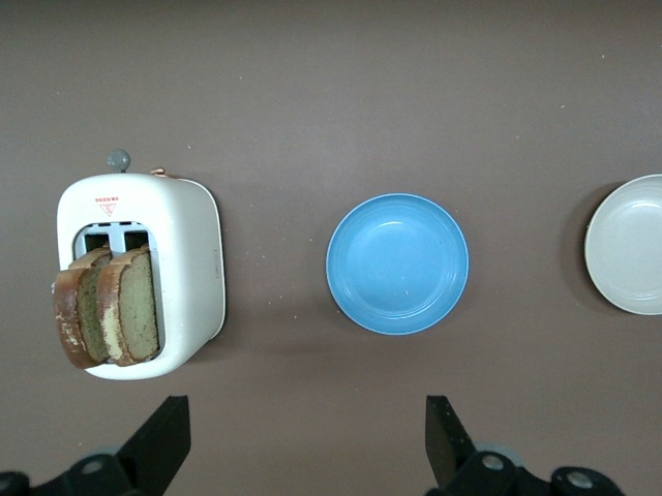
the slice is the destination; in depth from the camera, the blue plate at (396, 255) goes closer
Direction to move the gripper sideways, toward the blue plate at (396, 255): right.
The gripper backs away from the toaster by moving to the right.
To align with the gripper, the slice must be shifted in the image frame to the right.
